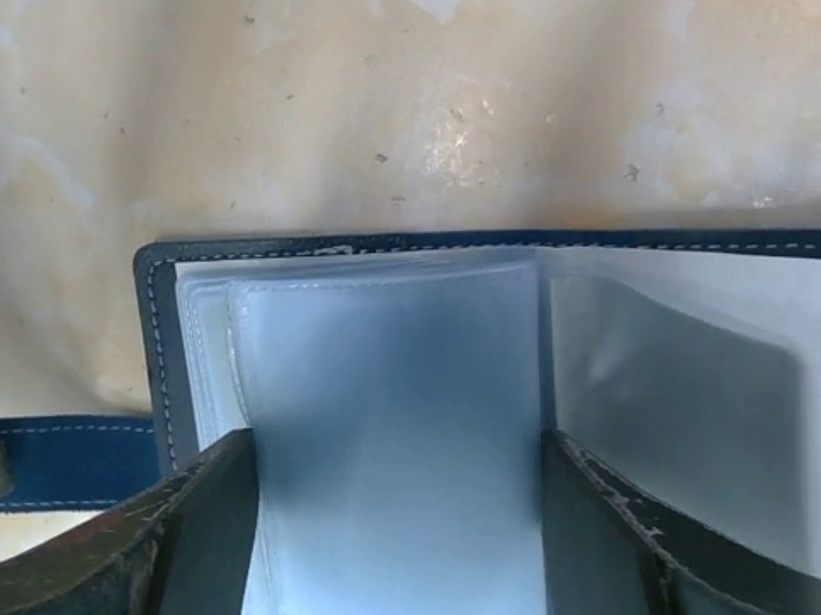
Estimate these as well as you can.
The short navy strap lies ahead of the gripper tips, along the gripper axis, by 7 millimeters.
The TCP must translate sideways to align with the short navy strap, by 73 millimeters left.
